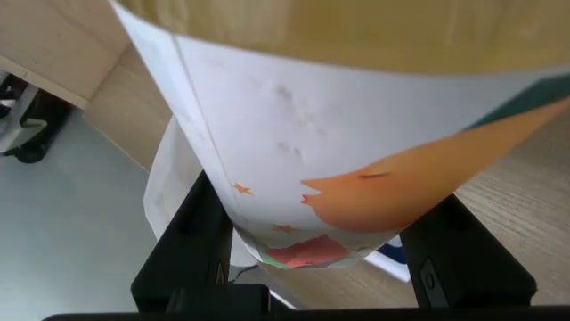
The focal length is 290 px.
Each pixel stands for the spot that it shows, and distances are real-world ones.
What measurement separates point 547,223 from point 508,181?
50mm

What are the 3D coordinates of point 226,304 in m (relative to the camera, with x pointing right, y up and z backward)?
(-0.013, -0.032, -0.064)

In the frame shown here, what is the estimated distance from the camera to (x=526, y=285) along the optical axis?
2.63 inches

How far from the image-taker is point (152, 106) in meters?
0.558

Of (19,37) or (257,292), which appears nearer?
(257,292)

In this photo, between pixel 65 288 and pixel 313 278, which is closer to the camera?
pixel 313 278

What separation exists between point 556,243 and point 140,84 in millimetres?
691

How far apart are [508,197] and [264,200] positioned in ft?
1.107

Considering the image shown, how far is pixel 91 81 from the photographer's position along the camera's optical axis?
1.922 ft

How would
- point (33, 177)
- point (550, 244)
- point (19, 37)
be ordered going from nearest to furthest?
point (550, 244) < point (19, 37) < point (33, 177)

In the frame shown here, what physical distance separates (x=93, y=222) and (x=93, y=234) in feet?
0.202

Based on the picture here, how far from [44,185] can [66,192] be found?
0.636ft

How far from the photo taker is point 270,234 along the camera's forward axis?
0.088 m

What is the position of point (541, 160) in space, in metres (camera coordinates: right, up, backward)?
(0.272, 0.000, -0.304)

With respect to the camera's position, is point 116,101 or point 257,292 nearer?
point 257,292

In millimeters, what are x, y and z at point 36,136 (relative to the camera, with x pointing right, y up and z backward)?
(-1327, 124, -1534)

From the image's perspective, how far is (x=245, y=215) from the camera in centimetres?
8.2

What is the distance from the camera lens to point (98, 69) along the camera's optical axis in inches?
23.02

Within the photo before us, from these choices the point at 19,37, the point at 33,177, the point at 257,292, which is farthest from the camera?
the point at 33,177

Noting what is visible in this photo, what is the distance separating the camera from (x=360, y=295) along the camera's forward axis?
0.321 m

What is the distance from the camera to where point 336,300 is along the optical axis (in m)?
0.328

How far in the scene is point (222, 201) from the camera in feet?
0.283
